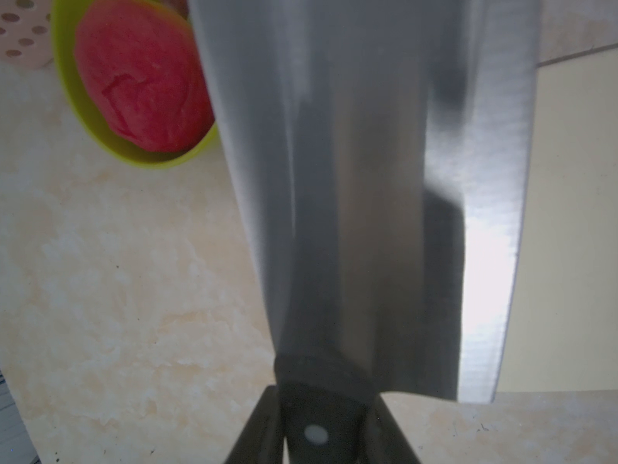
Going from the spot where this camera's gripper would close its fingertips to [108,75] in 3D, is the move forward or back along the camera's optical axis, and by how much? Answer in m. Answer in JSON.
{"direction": "forward", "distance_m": 0.030}

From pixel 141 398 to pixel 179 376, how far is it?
2.33 inches

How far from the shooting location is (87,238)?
0.764 feet

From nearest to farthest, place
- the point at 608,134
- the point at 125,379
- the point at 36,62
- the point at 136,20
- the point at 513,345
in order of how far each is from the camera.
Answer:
the point at 136,20 < the point at 608,134 < the point at 513,345 < the point at 36,62 < the point at 125,379

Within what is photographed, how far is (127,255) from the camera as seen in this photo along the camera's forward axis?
0.23 meters

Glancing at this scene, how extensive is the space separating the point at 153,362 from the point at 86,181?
0.536ft

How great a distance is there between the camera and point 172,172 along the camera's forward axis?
0.20 metres

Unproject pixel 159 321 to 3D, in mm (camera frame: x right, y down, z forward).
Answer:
(-136, 77, 235)

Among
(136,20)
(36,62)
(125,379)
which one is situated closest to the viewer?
(136,20)

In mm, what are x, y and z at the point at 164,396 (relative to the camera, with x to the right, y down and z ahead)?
(-143, 153, 253)

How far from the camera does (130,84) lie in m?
0.12

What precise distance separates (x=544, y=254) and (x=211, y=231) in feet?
0.75

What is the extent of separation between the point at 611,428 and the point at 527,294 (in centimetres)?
11.4

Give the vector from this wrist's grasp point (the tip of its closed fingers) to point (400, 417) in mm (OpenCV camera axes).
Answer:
(73, 87, 111)

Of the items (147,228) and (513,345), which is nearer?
(513,345)

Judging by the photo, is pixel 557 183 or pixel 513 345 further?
pixel 513 345

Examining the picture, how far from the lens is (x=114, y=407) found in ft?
0.89

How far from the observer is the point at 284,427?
0.07 m

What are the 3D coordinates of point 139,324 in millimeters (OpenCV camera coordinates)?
(-158, 81, 241)

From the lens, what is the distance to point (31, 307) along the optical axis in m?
0.27

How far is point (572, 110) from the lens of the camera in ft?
0.47

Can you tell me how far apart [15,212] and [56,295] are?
80mm

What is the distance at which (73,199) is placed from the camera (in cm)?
22.7

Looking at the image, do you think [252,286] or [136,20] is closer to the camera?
[136,20]

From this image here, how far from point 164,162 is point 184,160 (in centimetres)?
1.4

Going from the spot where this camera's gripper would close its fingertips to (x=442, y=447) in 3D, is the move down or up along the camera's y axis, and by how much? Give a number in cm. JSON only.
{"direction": "down", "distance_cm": 10.9}

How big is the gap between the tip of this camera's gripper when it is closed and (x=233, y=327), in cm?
14.5
